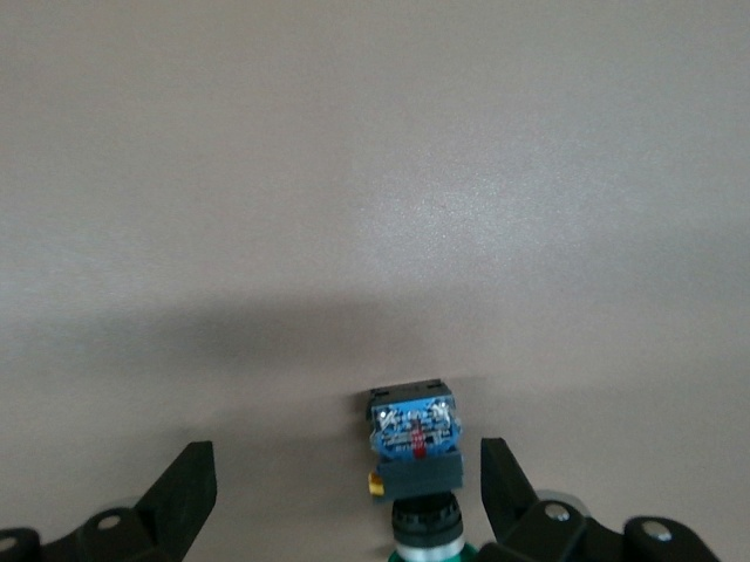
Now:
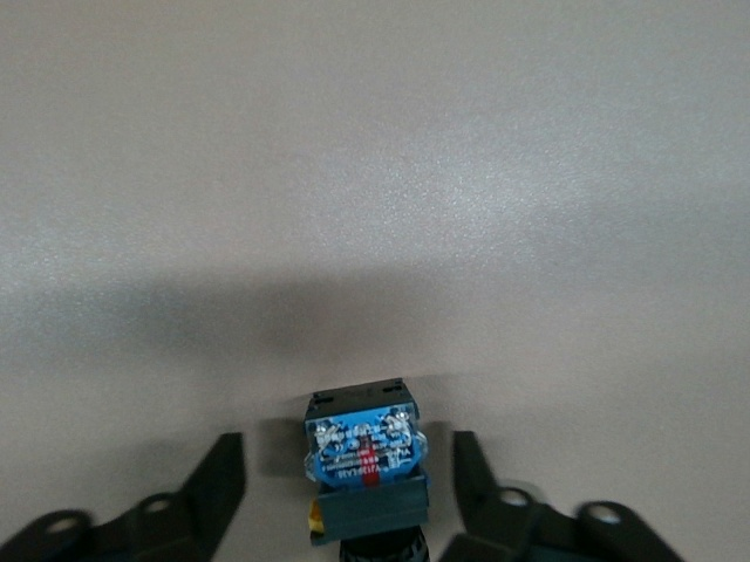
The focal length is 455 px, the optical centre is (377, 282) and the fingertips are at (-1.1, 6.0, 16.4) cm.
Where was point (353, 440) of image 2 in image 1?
[406, 422]
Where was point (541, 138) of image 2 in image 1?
[550, 193]
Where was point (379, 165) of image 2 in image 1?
[424, 212]
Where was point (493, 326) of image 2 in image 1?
[513, 338]
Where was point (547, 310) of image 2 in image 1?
[555, 327]
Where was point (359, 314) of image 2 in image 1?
[406, 328]
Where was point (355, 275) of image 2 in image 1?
[404, 298]
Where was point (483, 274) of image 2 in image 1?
[504, 298]
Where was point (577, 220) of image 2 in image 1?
[578, 256]
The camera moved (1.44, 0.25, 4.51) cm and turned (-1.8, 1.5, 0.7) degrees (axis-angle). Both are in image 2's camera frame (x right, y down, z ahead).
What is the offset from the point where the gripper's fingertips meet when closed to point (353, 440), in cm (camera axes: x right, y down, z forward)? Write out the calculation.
Match in image 1: (406, 422)
Lens distortion: small
With the camera's turn undone = (406, 422) rotated by (1.8, -1.5, -0.7) degrees = (395, 406)
Shift in x = 395 - 353 = 42 px
Pixels from centre = 395 - 377 = 18 px
Depth = (focal length * move right - pixels from centre * move ahead) / shift = (455 * 1.44 - 18 * 4.51) / 42 = (655.2 - 81.18) / 42 = 574.02 / 42 = 13.7 cm
Right of the camera = (x - centre x) * depth / focal length = (353 - 377) * 13.7 / 455 = -0.7 cm
Down from the camera = (y - centre y) * depth / focal length = (440 - 282) * 13.7 / 455 = 4.8 cm
From the fingertips = (right, down, depth) - fingertips = (-0.7, 4.8, 13.7) - (-1.1, 6.0, 16.4) = (0.4, -1.2, -2.7) cm
Would closing now pinch that exact spot? maybe
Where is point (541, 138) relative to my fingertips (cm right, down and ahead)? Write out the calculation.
Match in image 1: (550, 193)
Lens distortion: small
With the camera's turn undone = (550, 193) rotated by (1.8, -1.5, -0.7) degrees = (536, 177)
Shift in y = 177 - 138 = 39 px
Pixels from centre = 177 - 282 = -105 px
Depth = (focal length * move down - pixels from centre * move ahead) / shift = (455 * 0.25 - (-105) * 4.51) / 39 = (113.75 - (-473.55)) / 39 = 587.3 / 39 = 15.1 cm
Right of the camera = (x - centre x) * depth / focal length = (541 - 377) * 15.1 / 455 = 5.4 cm
Down from the camera = (y - centre y) * depth / focal length = (138 - 282) * 15.1 / 455 = -4.8 cm
From the fingertips = (right, down, depth) - fingertips = (5.4, -4.8, 15.1) - (-1.1, 6.0, 16.4) = (6.5, -10.8, -1.3) cm
Would closing now pinch that exact spot? no
